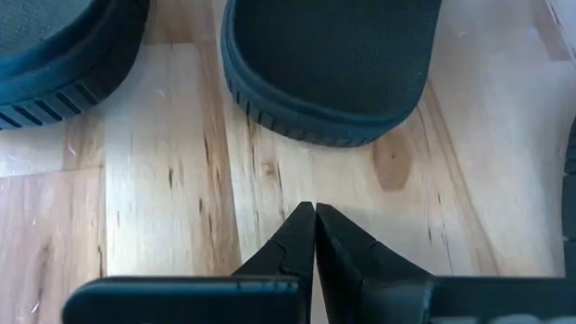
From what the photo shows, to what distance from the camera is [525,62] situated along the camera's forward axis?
0.479 ft

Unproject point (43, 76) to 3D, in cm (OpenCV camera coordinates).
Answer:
(-6.6, -2.3, 8.1)

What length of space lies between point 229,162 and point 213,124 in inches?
0.65

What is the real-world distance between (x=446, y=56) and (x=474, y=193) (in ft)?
0.216

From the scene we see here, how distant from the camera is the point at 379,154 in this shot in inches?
4.83

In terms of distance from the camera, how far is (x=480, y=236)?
119 mm

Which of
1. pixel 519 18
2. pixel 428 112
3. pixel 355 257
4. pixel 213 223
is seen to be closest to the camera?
pixel 355 257

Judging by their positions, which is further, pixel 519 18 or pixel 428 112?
pixel 519 18

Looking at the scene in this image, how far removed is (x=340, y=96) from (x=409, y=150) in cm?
4.4

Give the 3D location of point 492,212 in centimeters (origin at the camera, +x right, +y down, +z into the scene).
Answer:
(8.5, 2.1, 12.2)

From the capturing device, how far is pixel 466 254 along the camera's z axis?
116mm

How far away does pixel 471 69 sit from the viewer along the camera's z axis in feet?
0.462

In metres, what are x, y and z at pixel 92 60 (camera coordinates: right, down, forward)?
(-0.058, -0.030, 0.089)

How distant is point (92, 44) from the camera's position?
0.287ft

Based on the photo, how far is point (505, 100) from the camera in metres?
0.138

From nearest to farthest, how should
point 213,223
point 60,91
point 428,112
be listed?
point 60,91 → point 213,223 → point 428,112

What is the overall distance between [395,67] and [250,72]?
0.054 meters

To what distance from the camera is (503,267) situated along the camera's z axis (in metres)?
0.116

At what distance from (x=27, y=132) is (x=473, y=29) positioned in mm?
199

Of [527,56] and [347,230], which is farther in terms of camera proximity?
[527,56]

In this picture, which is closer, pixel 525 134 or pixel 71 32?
pixel 71 32

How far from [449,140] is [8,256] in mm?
168

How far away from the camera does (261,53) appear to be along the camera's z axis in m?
0.101
